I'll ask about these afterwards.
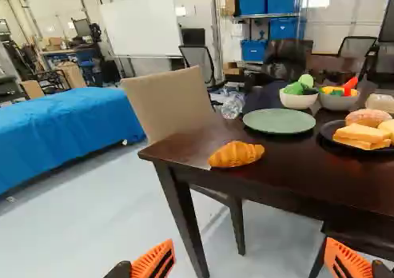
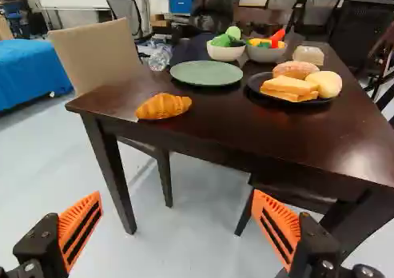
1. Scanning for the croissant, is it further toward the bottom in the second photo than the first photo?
no
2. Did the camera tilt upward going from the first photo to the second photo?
no
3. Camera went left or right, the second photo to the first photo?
left
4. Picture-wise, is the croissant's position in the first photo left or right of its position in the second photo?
right
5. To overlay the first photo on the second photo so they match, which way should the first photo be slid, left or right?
left
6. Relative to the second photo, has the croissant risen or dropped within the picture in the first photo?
dropped
